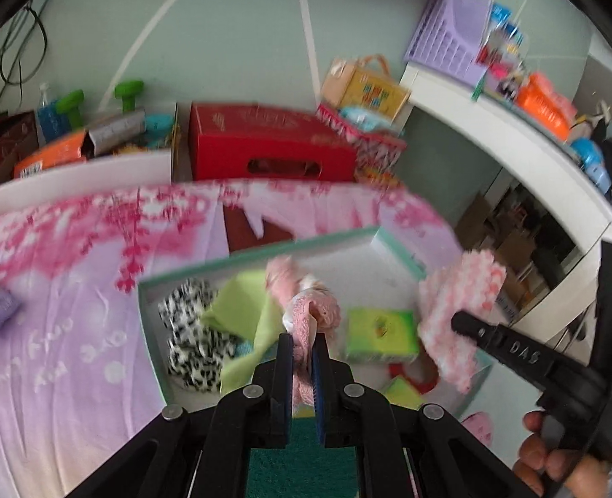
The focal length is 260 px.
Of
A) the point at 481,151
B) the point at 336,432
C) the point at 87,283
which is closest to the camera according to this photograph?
the point at 336,432

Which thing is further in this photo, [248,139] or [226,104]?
[226,104]

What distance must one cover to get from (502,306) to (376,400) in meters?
0.63

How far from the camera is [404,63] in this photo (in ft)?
1.97

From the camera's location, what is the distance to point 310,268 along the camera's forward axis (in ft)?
0.92

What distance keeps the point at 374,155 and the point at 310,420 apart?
2.048 feet

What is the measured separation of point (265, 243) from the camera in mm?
291

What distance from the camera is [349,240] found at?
0.32 metres

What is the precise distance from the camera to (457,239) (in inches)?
59.39

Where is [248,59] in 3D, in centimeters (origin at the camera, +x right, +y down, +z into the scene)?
(-13.4, -47.0, 50.1)

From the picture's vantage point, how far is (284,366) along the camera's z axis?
86 mm

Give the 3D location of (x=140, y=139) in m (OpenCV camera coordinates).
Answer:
(-0.314, -0.222, 0.397)

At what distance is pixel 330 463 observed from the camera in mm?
114

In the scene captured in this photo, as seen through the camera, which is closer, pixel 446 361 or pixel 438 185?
pixel 446 361

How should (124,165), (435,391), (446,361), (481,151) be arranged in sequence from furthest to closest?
(481,151)
(124,165)
(435,391)
(446,361)

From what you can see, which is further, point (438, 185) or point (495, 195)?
point (495, 195)

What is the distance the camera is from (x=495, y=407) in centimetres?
20.8

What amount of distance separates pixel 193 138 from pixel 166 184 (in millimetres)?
128

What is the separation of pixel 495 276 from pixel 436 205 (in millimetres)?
1260

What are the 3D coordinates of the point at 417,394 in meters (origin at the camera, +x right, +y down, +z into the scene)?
(0.096, 0.120, 0.178)

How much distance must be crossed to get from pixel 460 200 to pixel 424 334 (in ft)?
4.87

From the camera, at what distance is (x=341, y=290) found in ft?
0.89

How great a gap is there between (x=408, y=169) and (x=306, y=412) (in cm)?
107.5
